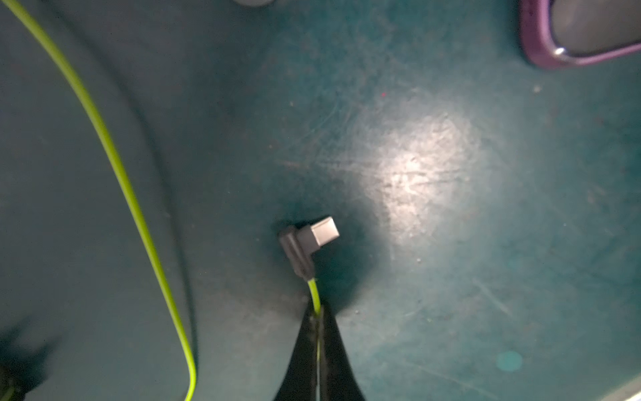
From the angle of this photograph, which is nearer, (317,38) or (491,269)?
(317,38)

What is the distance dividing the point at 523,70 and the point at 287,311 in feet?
0.38

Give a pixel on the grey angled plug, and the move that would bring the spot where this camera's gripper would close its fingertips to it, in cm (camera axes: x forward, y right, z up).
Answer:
(305, 242), offset (-1.1, -0.4, 3.3)

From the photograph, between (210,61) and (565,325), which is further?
(565,325)

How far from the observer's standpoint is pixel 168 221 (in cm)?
8.5

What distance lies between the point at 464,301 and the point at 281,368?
8.7 cm

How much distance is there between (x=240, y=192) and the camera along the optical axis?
80 millimetres

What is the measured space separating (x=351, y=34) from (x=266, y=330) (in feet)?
0.36

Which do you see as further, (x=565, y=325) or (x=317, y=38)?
(x=565, y=325)

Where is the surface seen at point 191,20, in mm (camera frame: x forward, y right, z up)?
(65, -36, 46)

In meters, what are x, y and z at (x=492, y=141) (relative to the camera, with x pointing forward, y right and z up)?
(0.073, 0.057, 0.016)

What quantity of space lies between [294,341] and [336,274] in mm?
39

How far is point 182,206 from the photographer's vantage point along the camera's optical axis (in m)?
0.08

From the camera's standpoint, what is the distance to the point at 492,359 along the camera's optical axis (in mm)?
103

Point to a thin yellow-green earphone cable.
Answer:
(314, 295)

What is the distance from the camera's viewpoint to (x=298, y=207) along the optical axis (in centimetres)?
8.2

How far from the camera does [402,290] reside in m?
0.09

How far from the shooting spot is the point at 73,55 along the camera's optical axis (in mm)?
68

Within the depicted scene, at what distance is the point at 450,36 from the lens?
6.5 cm
